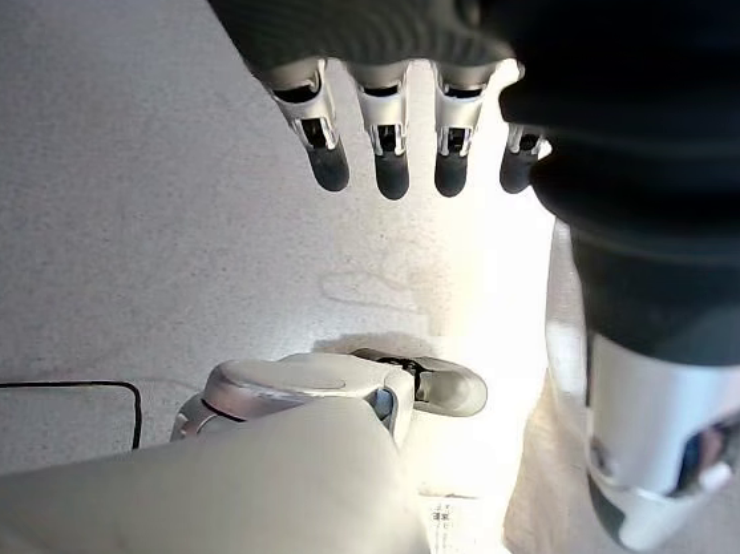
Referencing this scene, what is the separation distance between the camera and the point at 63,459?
58.2 cm

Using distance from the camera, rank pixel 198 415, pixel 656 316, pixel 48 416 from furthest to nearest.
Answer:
pixel 48 416 → pixel 198 415 → pixel 656 316

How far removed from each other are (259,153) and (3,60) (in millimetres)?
416

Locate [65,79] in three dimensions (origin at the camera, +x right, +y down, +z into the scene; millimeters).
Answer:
(-463, -302, 684)

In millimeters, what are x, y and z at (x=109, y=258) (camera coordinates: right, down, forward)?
(-375, -26, 633)

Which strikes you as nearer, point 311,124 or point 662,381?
point 662,381

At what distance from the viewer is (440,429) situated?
591 mm

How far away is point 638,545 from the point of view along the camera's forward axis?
93mm

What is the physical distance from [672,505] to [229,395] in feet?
0.648

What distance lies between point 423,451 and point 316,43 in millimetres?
589

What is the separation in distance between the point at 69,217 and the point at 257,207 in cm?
26.6

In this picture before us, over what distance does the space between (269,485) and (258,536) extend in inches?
0.58

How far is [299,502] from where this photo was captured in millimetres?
109

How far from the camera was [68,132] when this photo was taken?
668 millimetres

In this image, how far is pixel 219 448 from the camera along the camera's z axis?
0.118 m

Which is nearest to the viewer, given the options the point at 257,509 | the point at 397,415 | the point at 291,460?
the point at 257,509

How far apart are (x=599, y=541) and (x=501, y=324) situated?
0.331m

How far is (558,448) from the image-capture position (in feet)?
1.299

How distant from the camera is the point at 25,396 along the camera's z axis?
0.598 m

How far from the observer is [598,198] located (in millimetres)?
62

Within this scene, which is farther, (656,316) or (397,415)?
(397,415)

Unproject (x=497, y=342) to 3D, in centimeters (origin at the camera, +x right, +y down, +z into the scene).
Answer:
(19.4, 9.9, 61.6)

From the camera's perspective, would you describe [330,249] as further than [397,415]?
Yes
